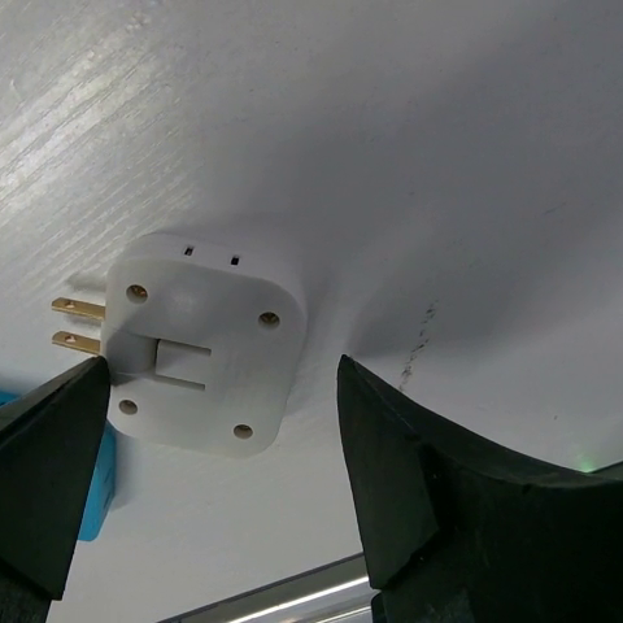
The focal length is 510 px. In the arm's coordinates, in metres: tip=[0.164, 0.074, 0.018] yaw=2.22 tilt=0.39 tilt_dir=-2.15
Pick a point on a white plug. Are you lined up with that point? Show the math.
White plug: at (204, 330)
Where the gripper would land: (220, 372)
Gap right in the image ≈ -0.004 m
Gap up in the image ≈ 0.015 m
Image right, in the arm's axes = (cos(yaw), sin(yaw)) = (cos(2.22), sin(2.22)) = (-0.605, 0.797)
Image up, in the arm's axes = (-sin(yaw), cos(yaw)) = (-0.797, -0.605)
Move = gap right × image right + gap up × image up = -0.004 × (-0.605, 0.797) + 0.015 × (-0.797, -0.605) = (-0.010, -0.012) m
Goal = tip + move = (0.164, 0.074) + (-0.010, -0.012) = (0.154, 0.062) m
Length of the move = √((-0.010)² + (-0.012)²) = 0.016 m
Lined up (within 0.02 m)? 0.016 < 0.02, so yes
